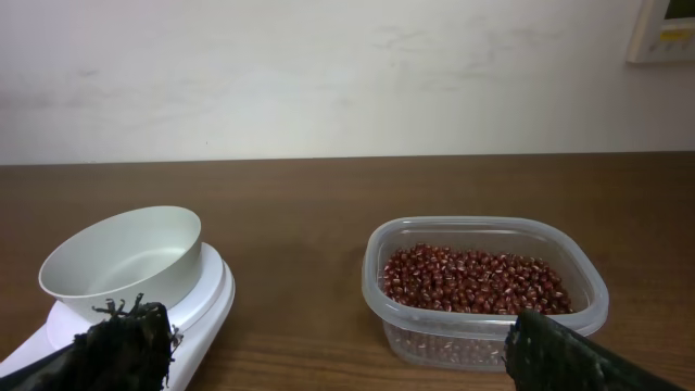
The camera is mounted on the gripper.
Align with the bowl at (131, 255): left or right? Answer: left
Where's the scale at (199, 313) relative to the claw, left or right? Answer: left
Is the gripper going to be short of the bowl at (131, 255) even after moving 38 centimeters in the direction it points? (yes/no) Answer: no
What's the approach distance from the fingertips to the scale at (199, 313)? Answer: 14.8 centimeters
